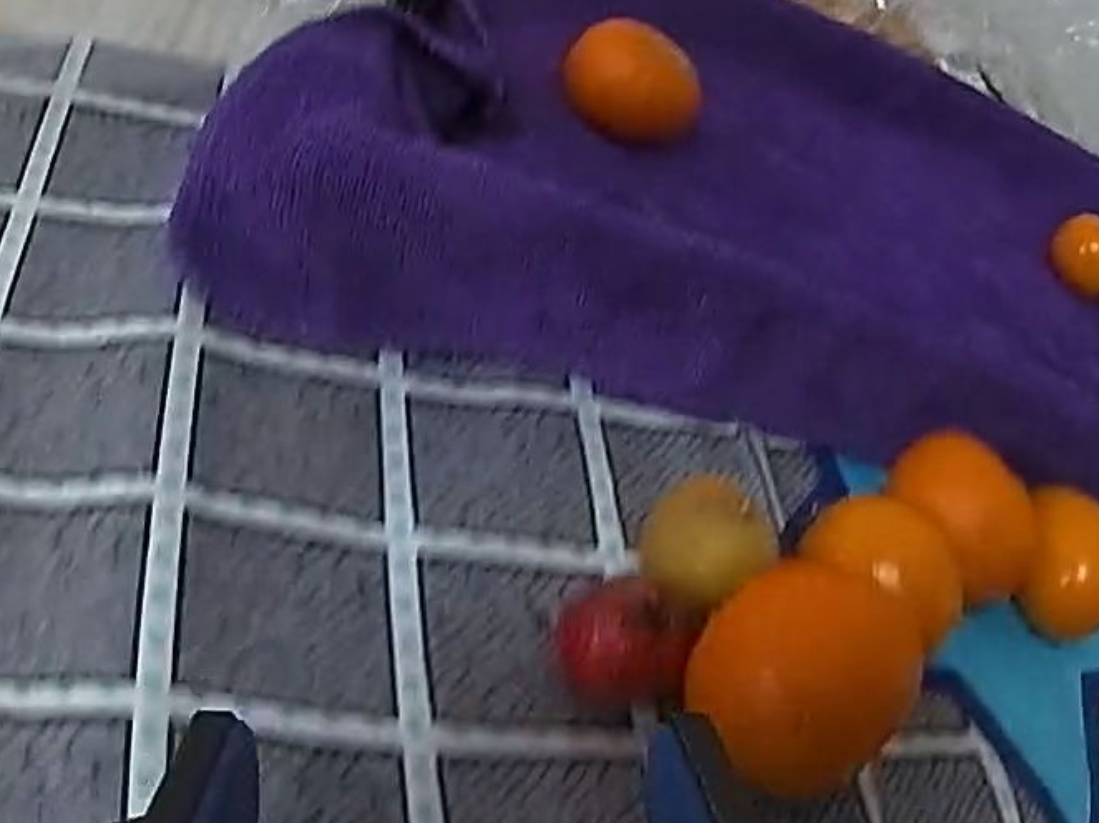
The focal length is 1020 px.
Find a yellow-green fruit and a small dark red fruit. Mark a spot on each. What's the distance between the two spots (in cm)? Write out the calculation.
Yellow-green fruit: pixel (703, 535), depth ≈ 17.6 cm
Small dark red fruit: pixel (620, 647), depth ≈ 16.3 cm
Difference across the image ≈ 2.4 cm
Depth difference = 17.6 - 16.3 = 1.3 cm
Straight-line distance = √(difference across the image² + depth difference²) = √(2.4² + 1.3²) = 2.7 cm
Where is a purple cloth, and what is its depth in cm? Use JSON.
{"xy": [620, 281], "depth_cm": 20.6}
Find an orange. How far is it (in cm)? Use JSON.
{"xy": [804, 671], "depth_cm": 15.0}
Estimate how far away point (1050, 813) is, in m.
0.183
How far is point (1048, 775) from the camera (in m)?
0.190
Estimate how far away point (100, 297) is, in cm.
19.8
